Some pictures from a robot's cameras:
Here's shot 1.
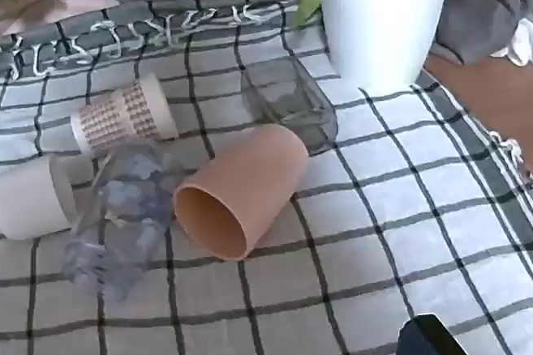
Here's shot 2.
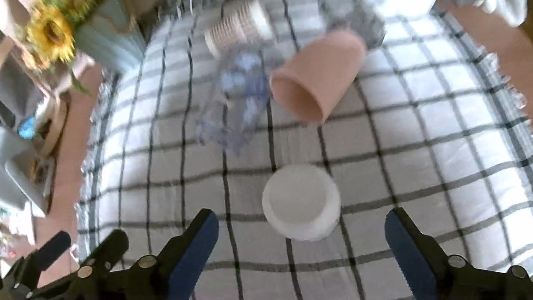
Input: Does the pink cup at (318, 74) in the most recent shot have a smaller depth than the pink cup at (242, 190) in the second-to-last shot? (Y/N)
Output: Y.
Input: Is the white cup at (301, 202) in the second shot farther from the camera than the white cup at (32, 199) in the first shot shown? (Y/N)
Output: N.
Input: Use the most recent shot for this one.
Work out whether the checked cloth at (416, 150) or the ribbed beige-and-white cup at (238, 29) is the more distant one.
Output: The ribbed beige-and-white cup.
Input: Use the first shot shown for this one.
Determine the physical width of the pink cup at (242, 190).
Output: 2.7 inches.
